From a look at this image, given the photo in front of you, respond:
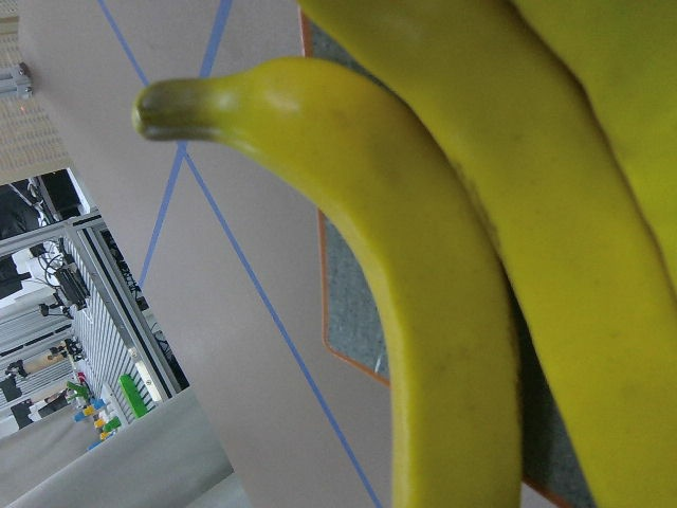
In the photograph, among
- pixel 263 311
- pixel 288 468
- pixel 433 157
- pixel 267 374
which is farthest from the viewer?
pixel 288 468

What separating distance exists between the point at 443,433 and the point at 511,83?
0.075m

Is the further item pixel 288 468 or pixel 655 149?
pixel 288 468

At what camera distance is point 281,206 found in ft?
1.083

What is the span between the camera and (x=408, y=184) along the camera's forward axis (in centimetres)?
10.9

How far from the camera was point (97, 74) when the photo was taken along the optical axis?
0.516 m

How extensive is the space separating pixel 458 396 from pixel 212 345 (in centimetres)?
50.8

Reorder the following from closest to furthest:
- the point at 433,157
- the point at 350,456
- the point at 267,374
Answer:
the point at 433,157
the point at 350,456
the point at 267,374

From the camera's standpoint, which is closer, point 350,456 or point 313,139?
point 313,139

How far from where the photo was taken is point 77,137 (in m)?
0.679

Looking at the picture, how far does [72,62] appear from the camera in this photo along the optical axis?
57.4 cm

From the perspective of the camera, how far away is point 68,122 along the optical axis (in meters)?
0.689

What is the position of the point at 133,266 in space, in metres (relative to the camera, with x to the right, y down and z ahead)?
(-0.296, 0.015, 0.710)

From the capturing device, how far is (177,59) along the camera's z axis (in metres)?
0.365

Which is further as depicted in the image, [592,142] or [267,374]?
[267,374]

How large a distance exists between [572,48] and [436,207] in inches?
1.57

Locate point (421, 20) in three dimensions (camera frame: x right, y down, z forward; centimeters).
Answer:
(1.7, -4.8, 10.0)

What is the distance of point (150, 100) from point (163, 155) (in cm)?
35.3

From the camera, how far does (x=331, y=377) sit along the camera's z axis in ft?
1.221

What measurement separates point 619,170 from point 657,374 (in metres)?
0.044

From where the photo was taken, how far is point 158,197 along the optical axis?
0.520 meters

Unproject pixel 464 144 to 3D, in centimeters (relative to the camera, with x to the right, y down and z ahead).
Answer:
(2.7, -2.4, 10.7)

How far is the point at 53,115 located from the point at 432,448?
0.814 m
